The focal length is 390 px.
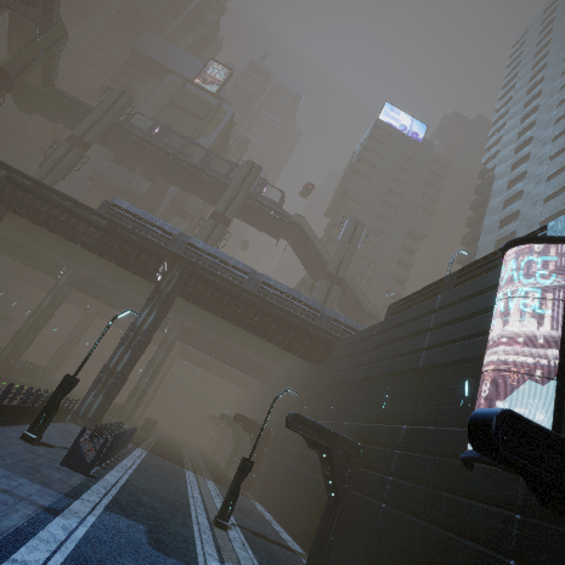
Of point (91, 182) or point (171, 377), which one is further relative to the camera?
point (171, 377)

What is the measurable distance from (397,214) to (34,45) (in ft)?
176

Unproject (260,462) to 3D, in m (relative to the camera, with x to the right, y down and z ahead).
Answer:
(-1.75, 14.70, 33.03)

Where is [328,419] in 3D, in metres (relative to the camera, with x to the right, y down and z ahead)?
(2.81, 8.18, 23.78)

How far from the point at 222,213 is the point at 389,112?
48.9m

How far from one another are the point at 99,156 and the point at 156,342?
92.8ft

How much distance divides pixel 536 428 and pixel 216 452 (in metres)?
60.2

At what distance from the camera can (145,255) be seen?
2794 centimetres

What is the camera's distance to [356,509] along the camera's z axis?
15694 millimetres

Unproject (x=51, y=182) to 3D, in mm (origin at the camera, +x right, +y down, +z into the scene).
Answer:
(-22515, -9849, 38506)

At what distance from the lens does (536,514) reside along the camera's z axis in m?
8.74

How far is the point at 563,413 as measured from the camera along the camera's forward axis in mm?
8652

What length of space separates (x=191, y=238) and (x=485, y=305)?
21.1 m

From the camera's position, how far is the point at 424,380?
1574 cm

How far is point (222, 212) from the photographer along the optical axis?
139 ft

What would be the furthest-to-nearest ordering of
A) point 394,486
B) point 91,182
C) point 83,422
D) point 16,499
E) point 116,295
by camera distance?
point 91,182, point 116,295, point 83,422, point 394,486, point 16,499

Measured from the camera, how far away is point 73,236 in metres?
27.9

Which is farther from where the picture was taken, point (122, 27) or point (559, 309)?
point (122, 27)

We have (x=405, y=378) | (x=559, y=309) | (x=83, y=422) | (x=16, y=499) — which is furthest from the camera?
(x=83, y=422)

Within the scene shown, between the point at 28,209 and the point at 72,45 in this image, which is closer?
the point at 28,209

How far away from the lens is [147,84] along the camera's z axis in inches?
2563

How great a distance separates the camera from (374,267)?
62339 millimetres

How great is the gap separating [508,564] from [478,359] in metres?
5.83
